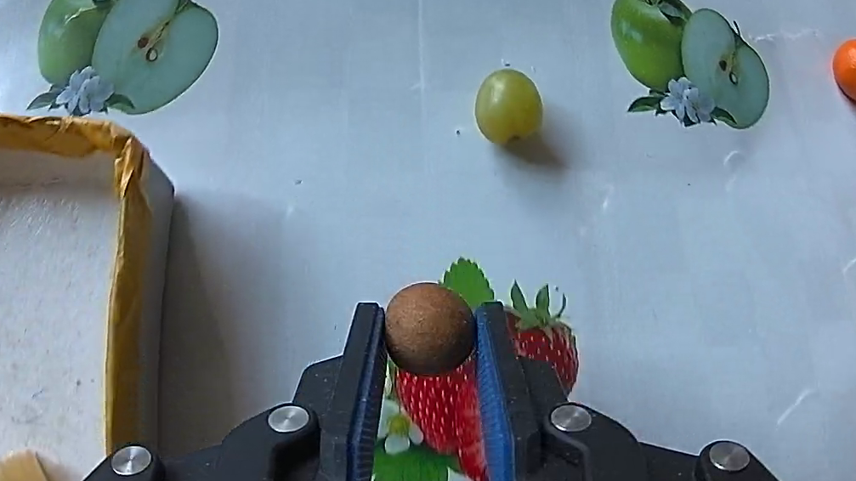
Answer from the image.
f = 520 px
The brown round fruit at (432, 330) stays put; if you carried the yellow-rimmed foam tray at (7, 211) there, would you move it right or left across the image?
Right

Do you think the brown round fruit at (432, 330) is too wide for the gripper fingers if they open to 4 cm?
No

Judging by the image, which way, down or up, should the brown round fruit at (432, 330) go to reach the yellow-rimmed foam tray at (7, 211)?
Up

